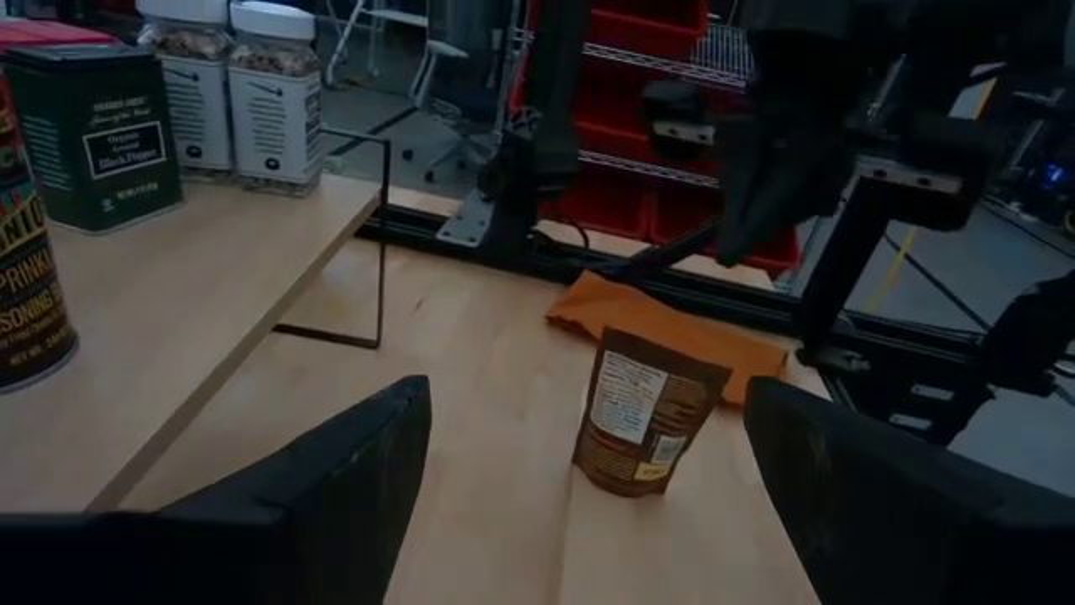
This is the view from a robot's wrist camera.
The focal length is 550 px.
**Question:** Which side should I shove the seasoning jar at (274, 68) from, right or left, so it slides out of the frame across the more distant side edge?
**Answer:** Left.

**Question:** For a viewer looking at a mirror reflection of this photo, which item sits on the right-hand side, the seasoning jar or the brown pouch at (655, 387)?
**Answer:** The seasoning jar.

**Question:** Working rightmost-first in the camera view, which should be grasped before the other, the brown pouch or the dark green lid?
**Answer:** The brown pouch.

**Question:** With col = 1 - int(2 * x / width), which index would the dark green lid get, column 1 or column 0?
**Answer:** Column 1.

